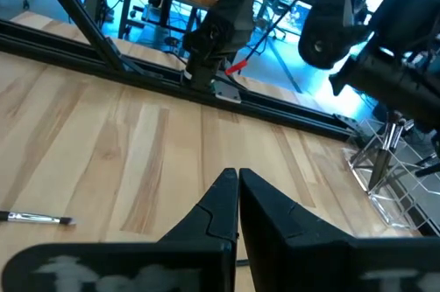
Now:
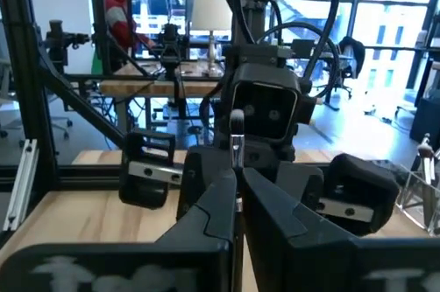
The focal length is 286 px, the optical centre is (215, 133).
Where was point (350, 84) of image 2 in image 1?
hidden
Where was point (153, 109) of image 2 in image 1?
[133, 6]
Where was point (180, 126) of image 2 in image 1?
[158, 33]
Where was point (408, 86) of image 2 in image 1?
hidden
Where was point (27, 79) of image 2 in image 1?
out of view
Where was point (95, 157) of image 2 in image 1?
[42, 23]
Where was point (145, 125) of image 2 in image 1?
[120, 21]
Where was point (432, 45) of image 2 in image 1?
hidden
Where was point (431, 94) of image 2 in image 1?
hidden
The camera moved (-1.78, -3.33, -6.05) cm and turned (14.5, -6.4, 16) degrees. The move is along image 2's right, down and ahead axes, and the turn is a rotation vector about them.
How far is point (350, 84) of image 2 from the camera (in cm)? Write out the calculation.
In image 1: hidden, so can't triangulate
Depth ≈ 464.5 cm
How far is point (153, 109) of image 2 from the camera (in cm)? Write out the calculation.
In image 1: (133, 6)
Lens distortion: small
Corrected for the turn = (133, 6) rotated by (-14.5, 6.4, -16) degrees = (151, 107)
Disparity in x = 151 − 153 = -2 px, too small to triangulate
Depth ≈ 319.5 cm
